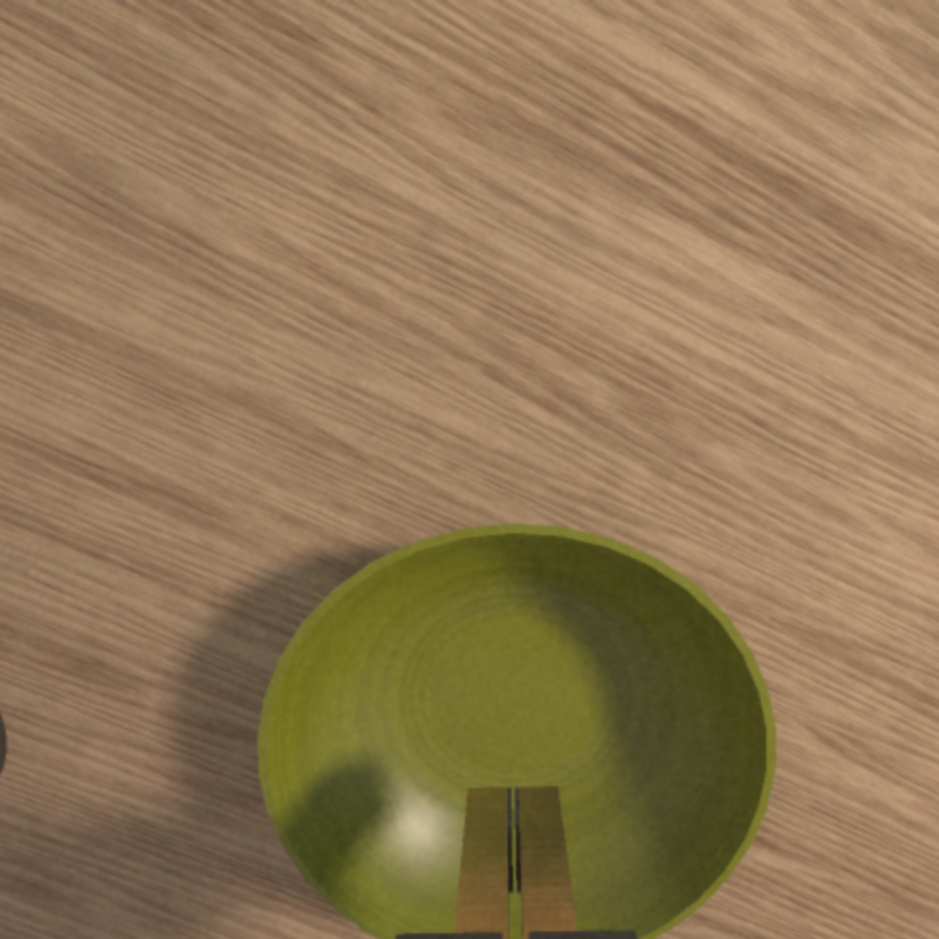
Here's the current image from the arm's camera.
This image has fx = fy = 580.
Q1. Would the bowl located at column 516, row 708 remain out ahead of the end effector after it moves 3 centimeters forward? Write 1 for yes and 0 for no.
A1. 1

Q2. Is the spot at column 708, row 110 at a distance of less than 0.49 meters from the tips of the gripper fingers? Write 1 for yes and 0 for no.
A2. 1

